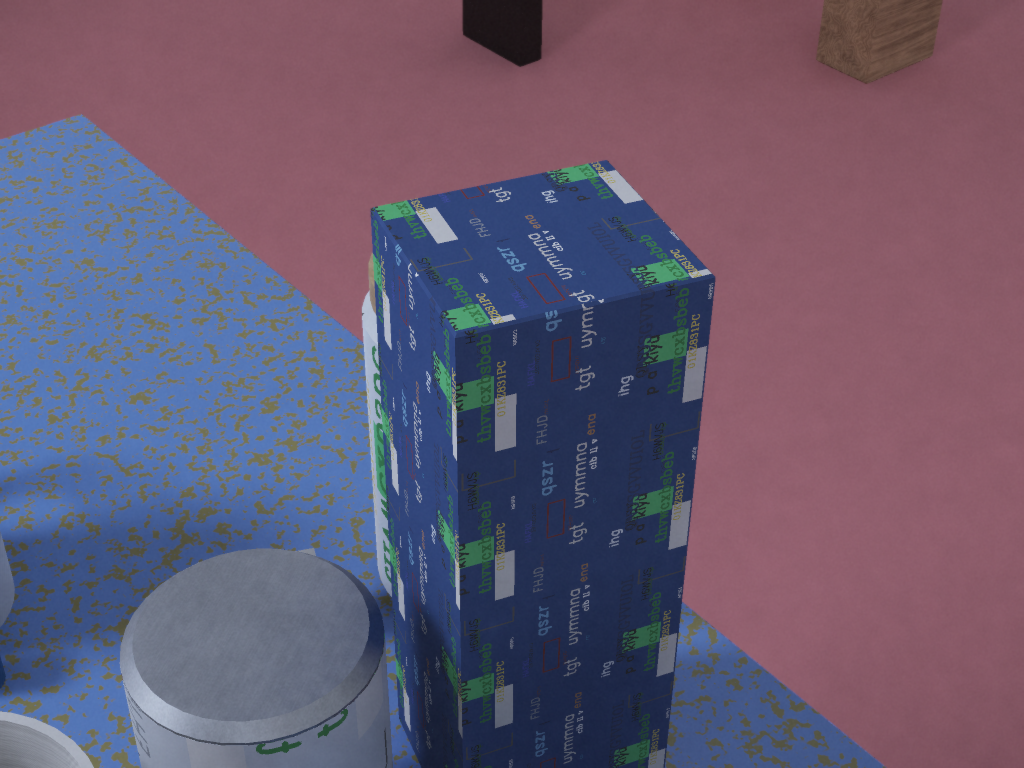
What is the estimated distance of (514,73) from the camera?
113.10 inches

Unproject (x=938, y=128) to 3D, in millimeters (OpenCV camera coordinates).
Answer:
(743, -445, 2716)

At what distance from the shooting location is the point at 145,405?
0.695m

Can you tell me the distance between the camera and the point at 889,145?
8.750 ft

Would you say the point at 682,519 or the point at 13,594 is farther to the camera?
the point at 13,594

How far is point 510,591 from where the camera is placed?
438 millimetres

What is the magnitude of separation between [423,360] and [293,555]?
0.288 ft

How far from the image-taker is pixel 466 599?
43.3 centimetres

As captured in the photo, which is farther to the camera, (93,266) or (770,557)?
(770,557)

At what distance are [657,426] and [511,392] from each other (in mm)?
49

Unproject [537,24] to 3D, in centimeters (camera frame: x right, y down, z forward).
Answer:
(4.7, -66.0, 286.3)

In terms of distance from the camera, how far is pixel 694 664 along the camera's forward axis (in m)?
0.575

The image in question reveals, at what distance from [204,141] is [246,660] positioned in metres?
2.330

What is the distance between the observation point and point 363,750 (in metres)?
0.440

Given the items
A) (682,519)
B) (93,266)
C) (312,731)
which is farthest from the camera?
(93,266)

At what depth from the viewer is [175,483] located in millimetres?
653

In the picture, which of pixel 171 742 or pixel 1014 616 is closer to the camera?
pixel 171 742

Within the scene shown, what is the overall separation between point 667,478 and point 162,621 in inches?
5.83

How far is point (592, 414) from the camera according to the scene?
1.347 feet

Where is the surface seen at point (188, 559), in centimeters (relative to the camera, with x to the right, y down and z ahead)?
(-12.8, 6.9, 61.7)

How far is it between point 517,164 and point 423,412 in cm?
221.6

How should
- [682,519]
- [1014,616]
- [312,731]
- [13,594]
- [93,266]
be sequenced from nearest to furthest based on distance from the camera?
[312,731], [682,519], [13,594], [93,266], [1014,616]

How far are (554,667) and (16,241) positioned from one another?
1.500 feet
